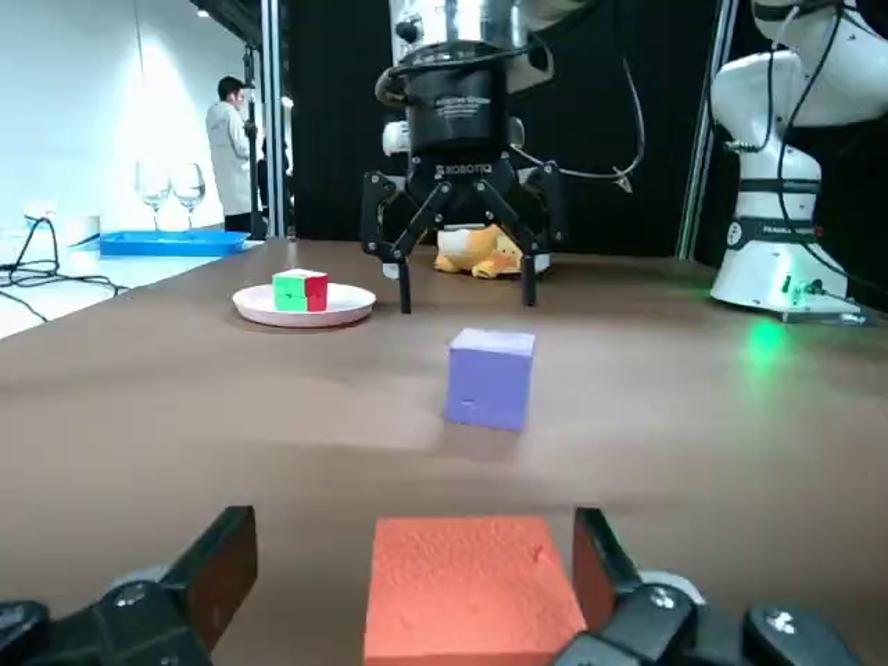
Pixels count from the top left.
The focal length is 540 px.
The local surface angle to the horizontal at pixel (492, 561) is 1°.
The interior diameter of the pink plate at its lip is 16 centimeters.
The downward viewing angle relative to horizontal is 16°.
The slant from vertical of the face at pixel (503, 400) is 2°.
